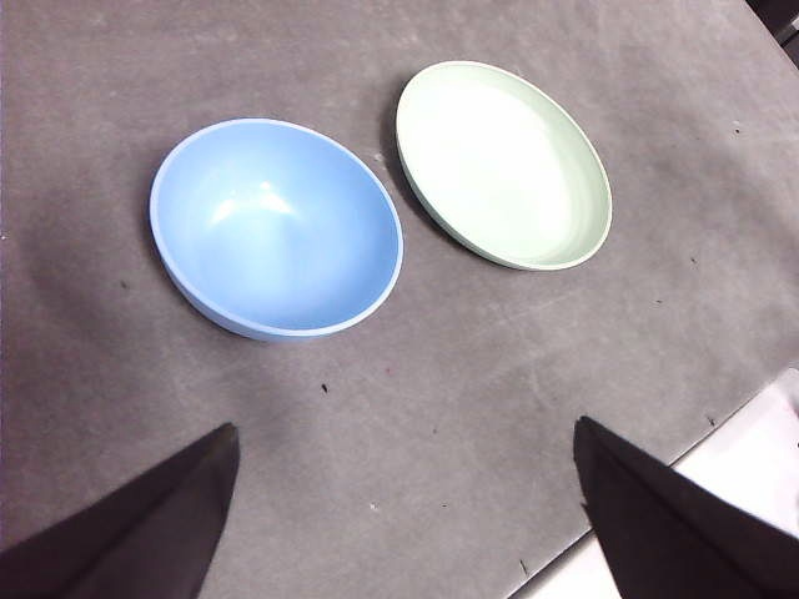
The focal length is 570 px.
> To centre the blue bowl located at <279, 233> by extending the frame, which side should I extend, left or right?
Left.
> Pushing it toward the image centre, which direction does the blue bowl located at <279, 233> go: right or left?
Right.
